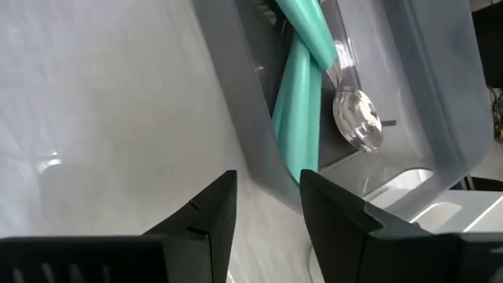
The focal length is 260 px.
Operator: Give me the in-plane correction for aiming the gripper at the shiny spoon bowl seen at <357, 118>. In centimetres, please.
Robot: Roughly 7.1 cm right and 0.4 cm up.
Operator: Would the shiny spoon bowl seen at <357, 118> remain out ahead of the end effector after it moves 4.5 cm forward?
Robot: Yes.
